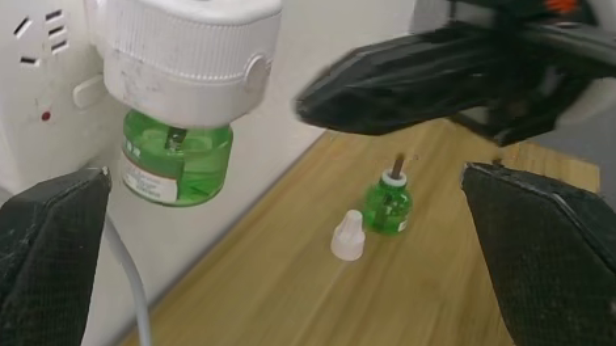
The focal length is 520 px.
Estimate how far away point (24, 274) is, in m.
0.066
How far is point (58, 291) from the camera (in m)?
0.075
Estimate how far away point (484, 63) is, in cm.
17.5
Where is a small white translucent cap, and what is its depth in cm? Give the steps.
Pixel: (349, 237)
Edges: (343, 260), (356, 212)
Size in pixels = sqrt((356 - 343)**2 + (260 - 212)**2) = 50 px
Physical size ~ 4.1 cm
Depth = focal length * physical size / size in pixels = 520 * 4.1 / 50 = 42.6 cm
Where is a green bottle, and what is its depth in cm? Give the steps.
Pixel: (172, 165)
Edges: (122, 153), (226, 170)
Size in pixels = sqrt((226 - 122)**2 + (170 - 153)**2) = 105 px
Physical size ~ 4.2 cm
Depth = focal length * physical size / size in pixels = 520 * 4.2 / 105 = 20.8 cm
